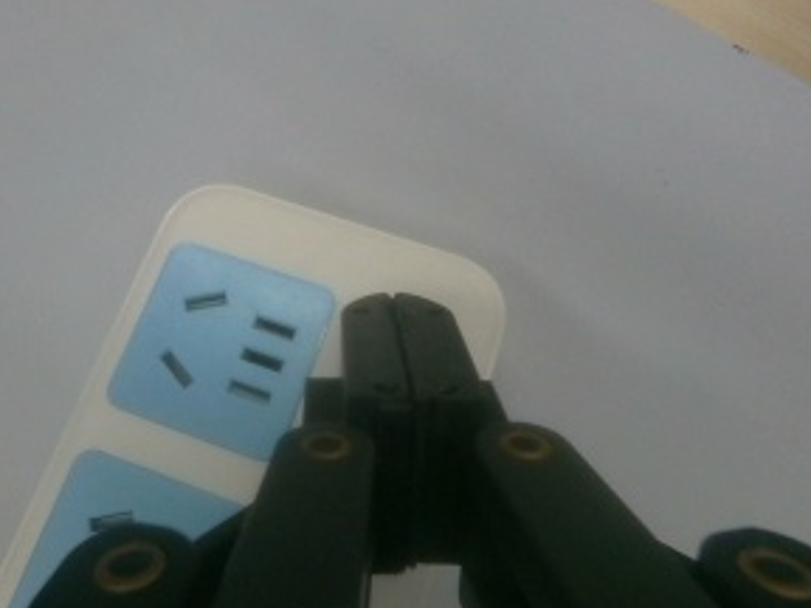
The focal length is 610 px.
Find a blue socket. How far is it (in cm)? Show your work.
Position in the image: (221, 339)
Edges: (188, 435), (254, 264)
Span in pixels = √((254 - 188)² + (435 - 264)²) = 183 px
Real span ≈ 3.4 cm
Depth = focal length · real span / span in pixels = 610 · 3.4 / 183 = 11.3 cm
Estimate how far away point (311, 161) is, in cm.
15.6
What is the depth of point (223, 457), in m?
0.109
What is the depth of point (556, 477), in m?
0.067
